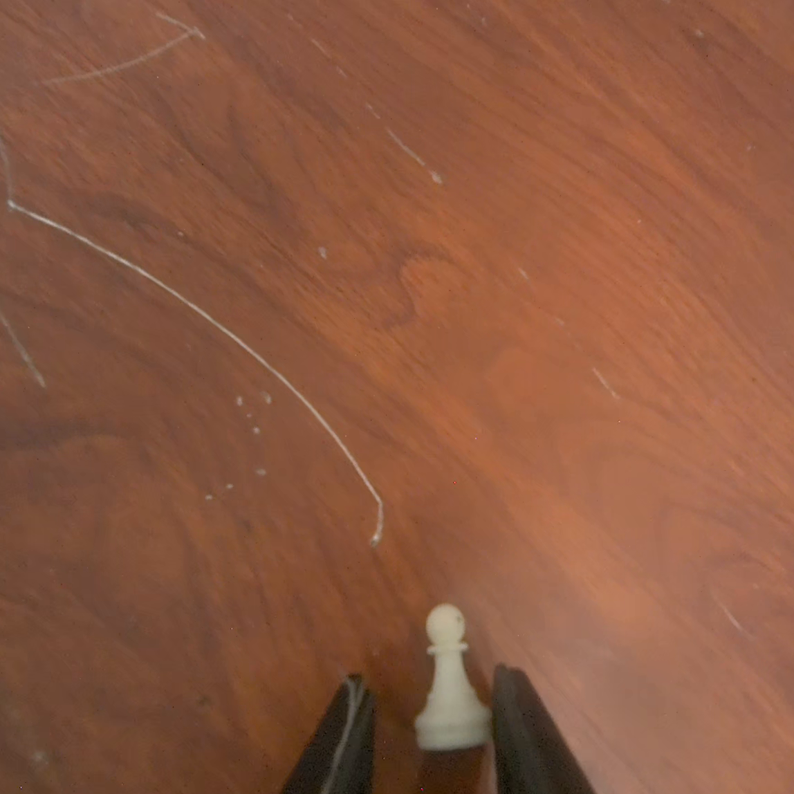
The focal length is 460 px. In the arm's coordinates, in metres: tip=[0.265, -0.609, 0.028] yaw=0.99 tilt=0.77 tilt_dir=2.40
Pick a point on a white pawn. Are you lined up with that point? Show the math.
White pawn: at (459, 730)
Where the gripper would land if lowered straight down: (440, 681)
Error right in the image ≈ 0.003 m
Error up in the image ≈ -0.008 m
Image right, in the arm's axes = (cos(yaw), sin(yaw)) = (cos(0.99), sin(0.99)) = (0.549, 0.836)
Image up, in the arm's axes = (-sin(yaw), cos(yaw)) = (-0.836, 0.549)
Move = error right * image right + error up * image up = 0.003 * (0.549, 0.836) + (-0.008) * (-0.836, 0.549) = (0.008, -0.002) m
Goal = tip + move = (0.265, -0.609) + (0.008, -0.002) = (0.273, -0.611) m
Length of the move = sqrt(0.008^2 + (-0.002)^2) = 0.008 m
Lined up (within 0.02 m)? 0.008 < 0.02, so yes
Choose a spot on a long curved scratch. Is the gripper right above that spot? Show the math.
Long curved scratch: at (7, 179)
Where the gripper would land if lowered straight down: (440, 681)
Error right in the image ≈ -0.105 m
Error up in the image ≈ 0.106 m
Image right, in the arm's axes = (cos(yaw), sin(yaw)) = (cos(0.99), sin(0.99)) = (0.549, 0.836)
Image up, in the arm's axes = (-sin(yaw), cos(yaw)) = (-0.836, 0.549)
Move = error right * image right + error up * image up = -0.105 * (0.549, 0.836) + 0.106 * (-0.836, 0.549) = (-0.146, -0.030) m
Goal = tip + move = (0.265, -0.609) + (-0.146, -0.030) = (0.119, -0.639) m
Length of the move = sqrt((-0.146)^2 + (-0.030)^2) = 0.149 m
Lined up (within 0.02 m)? 0.149 >= 0.02, so no
